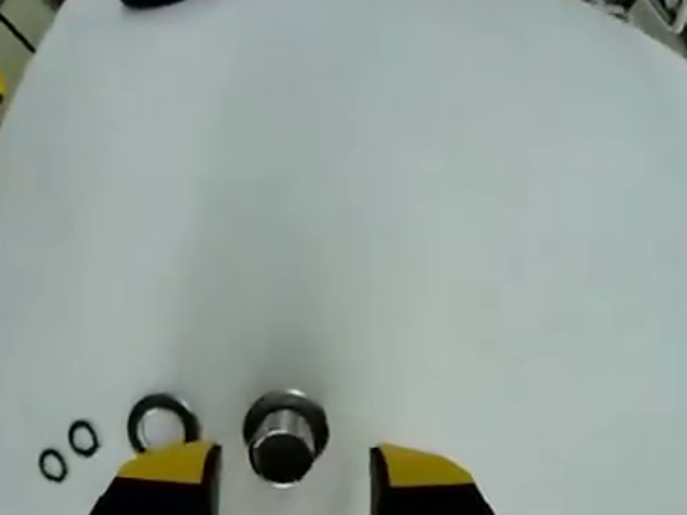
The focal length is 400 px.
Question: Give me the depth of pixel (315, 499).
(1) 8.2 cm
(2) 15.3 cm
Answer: (2) 15.3 cm

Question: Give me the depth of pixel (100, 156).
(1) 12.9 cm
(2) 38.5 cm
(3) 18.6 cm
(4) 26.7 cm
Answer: (3) 18.6 cm

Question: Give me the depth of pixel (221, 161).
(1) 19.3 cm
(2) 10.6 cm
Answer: (1) 19.3 cm

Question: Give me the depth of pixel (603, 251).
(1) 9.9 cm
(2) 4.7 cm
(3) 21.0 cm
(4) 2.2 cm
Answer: (3) 21.0 cm

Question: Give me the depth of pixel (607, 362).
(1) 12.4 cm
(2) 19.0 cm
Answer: (2) 19.0 cm

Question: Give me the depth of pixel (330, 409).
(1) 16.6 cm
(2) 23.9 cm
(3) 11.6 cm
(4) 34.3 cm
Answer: (1) 16.6 cm

